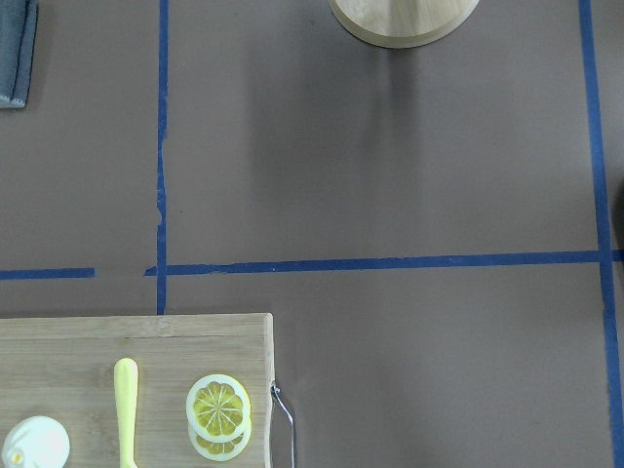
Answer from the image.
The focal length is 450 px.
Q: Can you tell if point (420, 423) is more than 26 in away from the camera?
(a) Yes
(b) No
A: b
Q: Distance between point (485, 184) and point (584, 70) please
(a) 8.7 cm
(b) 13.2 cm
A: b
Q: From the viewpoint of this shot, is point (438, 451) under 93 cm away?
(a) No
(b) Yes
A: b
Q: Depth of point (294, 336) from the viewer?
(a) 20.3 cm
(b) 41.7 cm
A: b
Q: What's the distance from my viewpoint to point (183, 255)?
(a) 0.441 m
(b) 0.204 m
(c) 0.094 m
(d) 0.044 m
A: a
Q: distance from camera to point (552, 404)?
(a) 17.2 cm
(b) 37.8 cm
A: b
